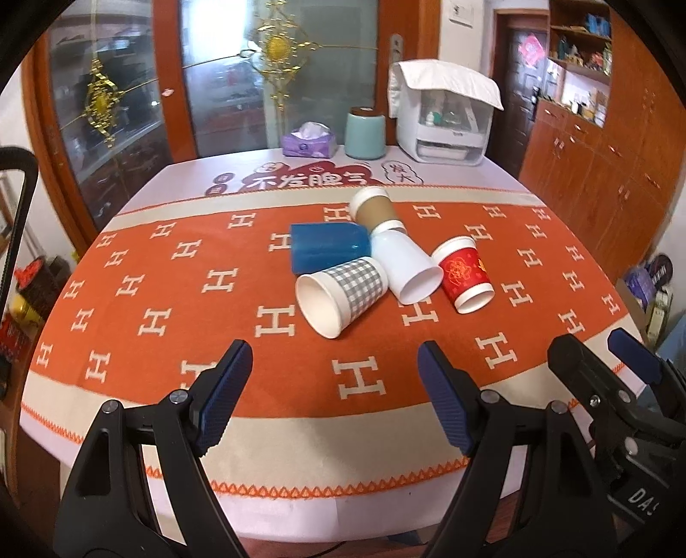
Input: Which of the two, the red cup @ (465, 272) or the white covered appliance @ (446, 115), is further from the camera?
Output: the white covered appliance
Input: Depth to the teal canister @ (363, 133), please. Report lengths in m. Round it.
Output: 0.62 meters
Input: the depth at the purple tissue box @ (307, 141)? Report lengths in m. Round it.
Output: 0.65 meters
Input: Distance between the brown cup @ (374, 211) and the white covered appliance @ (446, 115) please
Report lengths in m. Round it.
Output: 0.47 meters
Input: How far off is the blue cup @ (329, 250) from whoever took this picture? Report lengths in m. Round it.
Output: 0.32 meters
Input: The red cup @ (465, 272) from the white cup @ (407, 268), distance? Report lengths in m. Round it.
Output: 0.07 meters
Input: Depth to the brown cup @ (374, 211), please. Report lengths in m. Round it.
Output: 0.37 meters
